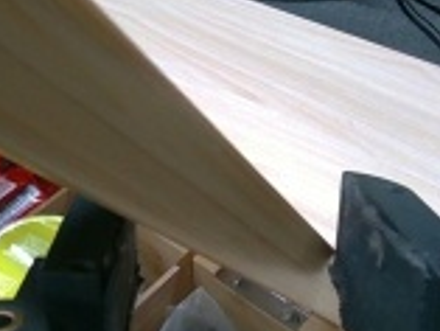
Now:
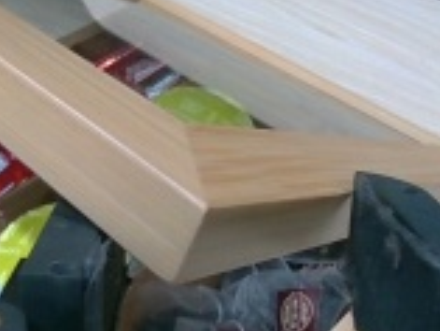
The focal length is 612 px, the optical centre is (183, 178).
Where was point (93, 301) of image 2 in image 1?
on the gripper
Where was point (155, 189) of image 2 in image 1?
out of view
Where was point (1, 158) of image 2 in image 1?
out of view
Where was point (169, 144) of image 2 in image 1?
out of view
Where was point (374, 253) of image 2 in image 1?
on the gripper
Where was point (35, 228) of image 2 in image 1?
out of view
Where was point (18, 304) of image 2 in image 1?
on the gripper
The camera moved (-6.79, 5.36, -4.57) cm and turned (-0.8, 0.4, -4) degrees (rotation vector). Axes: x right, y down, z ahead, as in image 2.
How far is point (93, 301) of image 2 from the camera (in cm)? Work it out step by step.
Same point in image 1: it moves with the camera, so can't triangulate
Depth ≈ 7.3 cm
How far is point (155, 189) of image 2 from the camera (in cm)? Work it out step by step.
Same point in image 1: out of view, so can't triangulate
Depth ≈ 8.0 cm
